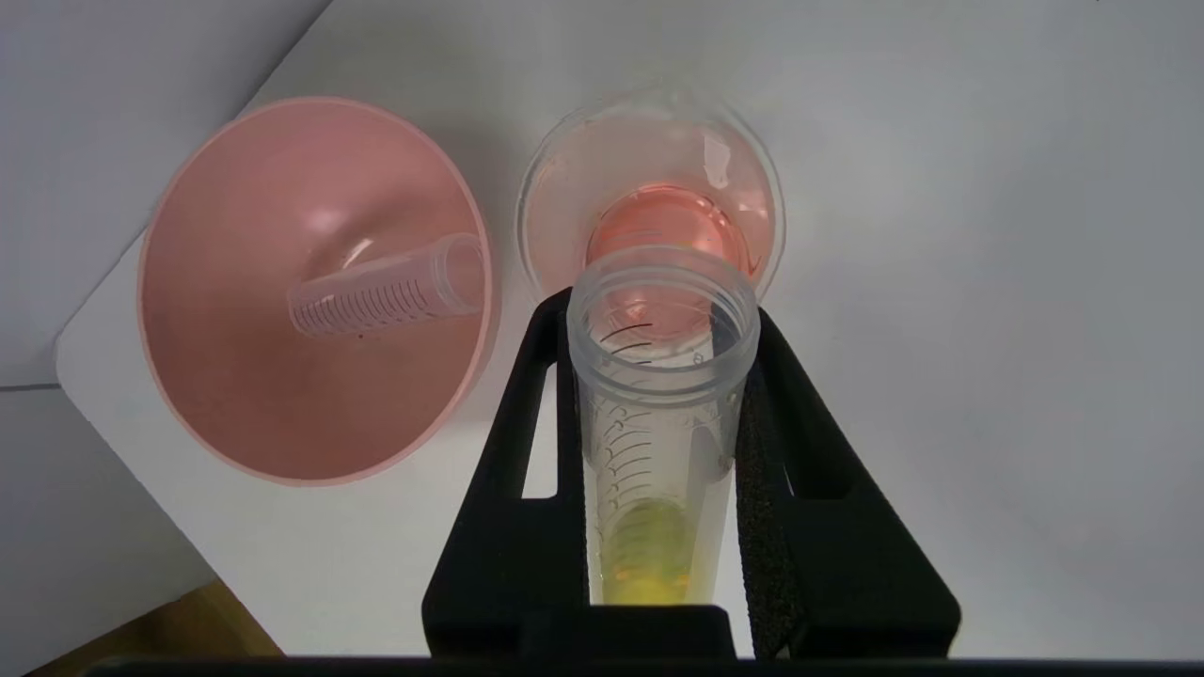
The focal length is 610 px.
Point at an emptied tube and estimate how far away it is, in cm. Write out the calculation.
Location: (389, 296)
Endpoints: (382, 257), (394, 328)
Apparent size = sqrt((394 - 382)^2 + (328 - 257)^2) = 72 px
Actual size: about 3.0 cm
Distance from the camera = focal length * actual size / apparent size = 610 * 3.0 / 72 = 25.4 cm
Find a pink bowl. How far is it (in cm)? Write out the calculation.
Location: (235, 413)
Endpoints: (315, 98), (315, 482)
Apparent size = 482 - 98 = 384 px
Actual size: about 15.1 cm
Distance from the camera = focal length * actual size / apparent size = 610 * 15.1 / 384 = 24.0 cm
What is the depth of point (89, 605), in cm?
60.3
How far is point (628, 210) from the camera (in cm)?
28.3
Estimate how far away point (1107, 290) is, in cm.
25.4
